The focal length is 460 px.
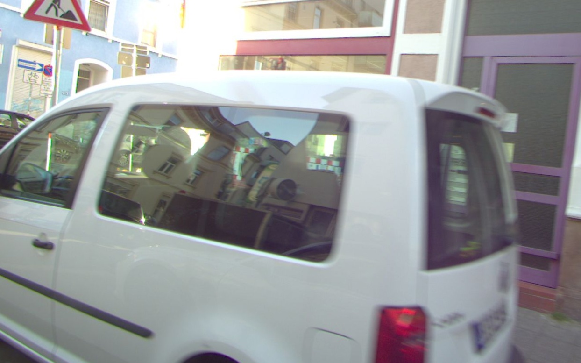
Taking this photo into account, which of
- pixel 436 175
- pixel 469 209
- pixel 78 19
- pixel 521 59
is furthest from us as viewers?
pixel 78 19

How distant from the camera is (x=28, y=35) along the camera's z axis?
1937 cm

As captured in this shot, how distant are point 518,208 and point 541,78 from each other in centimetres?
334

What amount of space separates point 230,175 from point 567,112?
13.6 ft

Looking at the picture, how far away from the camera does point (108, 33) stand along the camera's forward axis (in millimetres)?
21777

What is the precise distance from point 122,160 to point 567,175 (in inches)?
174

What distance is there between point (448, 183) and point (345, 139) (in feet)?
1.32

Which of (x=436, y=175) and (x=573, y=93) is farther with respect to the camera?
(x=573, y=93)

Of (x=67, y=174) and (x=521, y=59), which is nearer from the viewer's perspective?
(x=67, y=174)

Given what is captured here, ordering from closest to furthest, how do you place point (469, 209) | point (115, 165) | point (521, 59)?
point (469, 209) < point (115, 165) < point (521, 59)

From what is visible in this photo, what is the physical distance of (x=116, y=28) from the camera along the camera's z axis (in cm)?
2197

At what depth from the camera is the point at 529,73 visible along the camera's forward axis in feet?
16.0

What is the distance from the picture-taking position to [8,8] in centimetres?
1875

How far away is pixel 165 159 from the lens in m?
2.49

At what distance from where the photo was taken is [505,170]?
6.67 ft

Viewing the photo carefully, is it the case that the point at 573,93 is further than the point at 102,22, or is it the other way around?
the point at 102,22

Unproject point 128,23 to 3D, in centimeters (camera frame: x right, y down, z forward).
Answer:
(-741, -711, 2230)

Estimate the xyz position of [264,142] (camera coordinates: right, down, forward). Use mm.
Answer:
(-101, -156, 1886)

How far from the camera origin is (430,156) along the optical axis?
155cm

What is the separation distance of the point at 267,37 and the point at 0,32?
52.0ft

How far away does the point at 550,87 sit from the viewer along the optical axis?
4737 millimetres

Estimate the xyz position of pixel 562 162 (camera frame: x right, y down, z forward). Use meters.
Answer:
(2.95, -0.19, 4.68)

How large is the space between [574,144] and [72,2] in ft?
21.7
